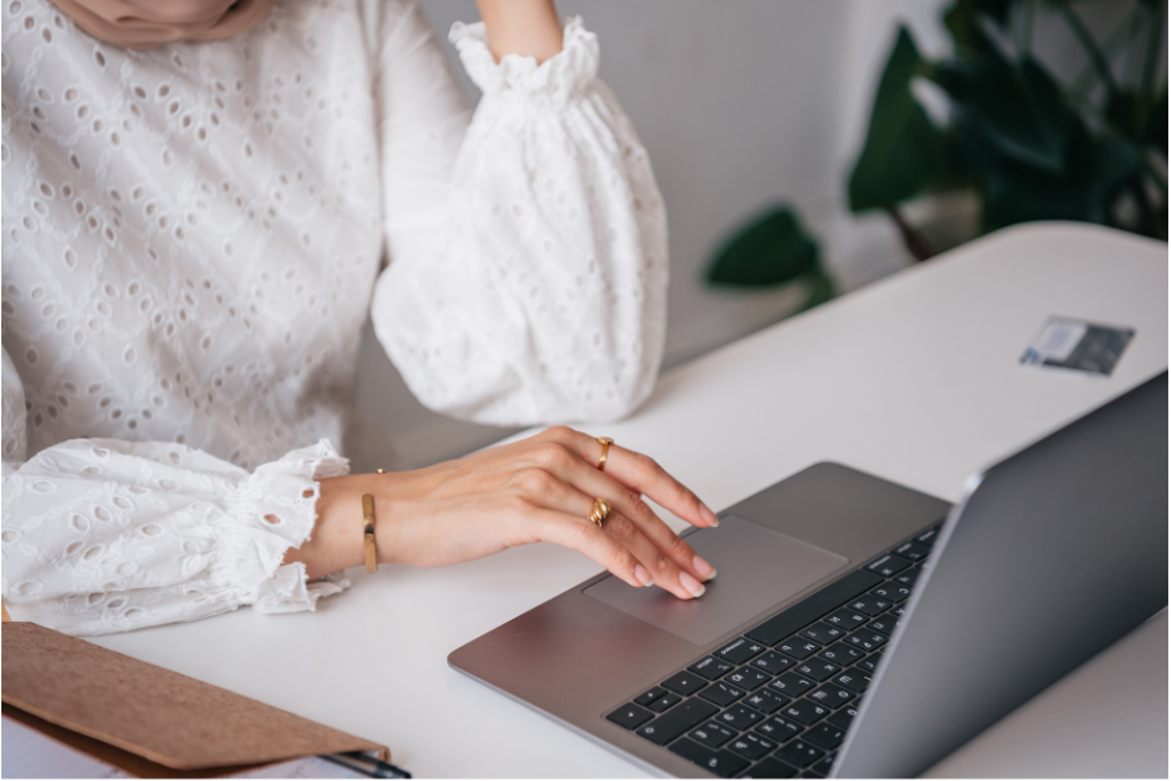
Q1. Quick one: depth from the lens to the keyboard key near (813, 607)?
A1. Roughly 83.4 centimetres.

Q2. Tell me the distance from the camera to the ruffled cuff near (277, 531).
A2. Roughly 89.4 centimetres.

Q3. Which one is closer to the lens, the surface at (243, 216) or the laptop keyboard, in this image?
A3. The laptop keyboard.

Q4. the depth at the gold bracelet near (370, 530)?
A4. Roughly 90.1 centimetres.

